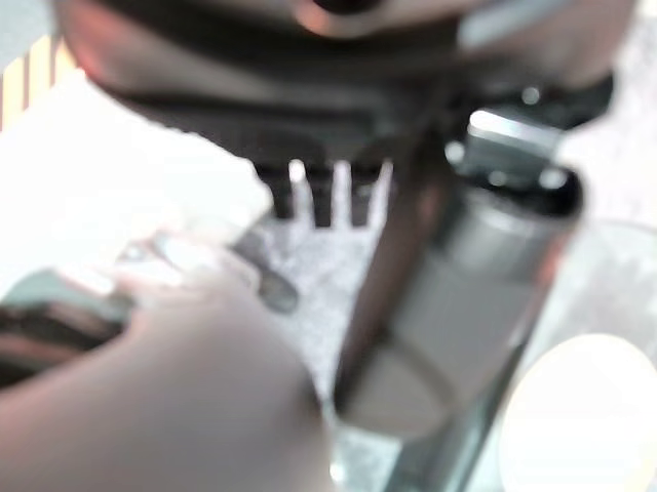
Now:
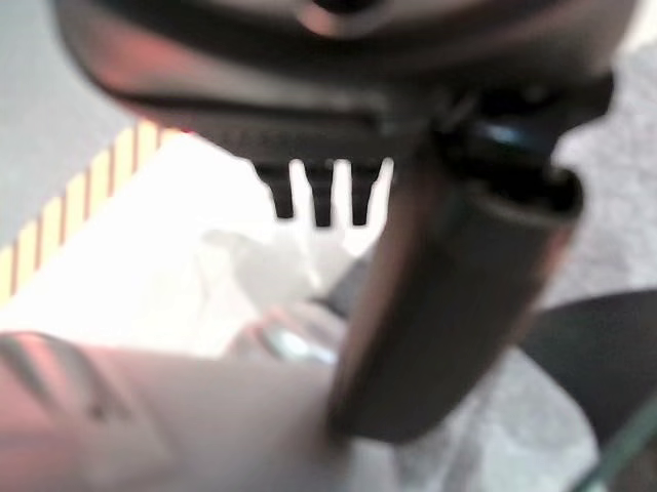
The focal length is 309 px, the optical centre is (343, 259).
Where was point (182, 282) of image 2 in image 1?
[73, 217]
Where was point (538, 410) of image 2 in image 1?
hidden
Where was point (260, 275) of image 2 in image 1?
[157, 213]
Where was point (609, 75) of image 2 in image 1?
on the gripper
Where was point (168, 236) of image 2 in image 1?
[56, 169]
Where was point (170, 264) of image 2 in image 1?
[59, 199]
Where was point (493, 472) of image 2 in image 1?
hidden
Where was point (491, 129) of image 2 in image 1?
on the gripper
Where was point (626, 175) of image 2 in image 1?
hidden
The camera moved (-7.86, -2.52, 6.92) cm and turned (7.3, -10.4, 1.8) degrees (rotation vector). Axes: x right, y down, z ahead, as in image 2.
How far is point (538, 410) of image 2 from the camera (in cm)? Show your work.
In image 1: hidden, so can't triangulate
Depth by eye ≈ 48.2 cm
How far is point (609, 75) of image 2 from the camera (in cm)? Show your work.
In image 1: it moves with the camera, so can't triangulate
Depth by eye ≈ 4.5 cm
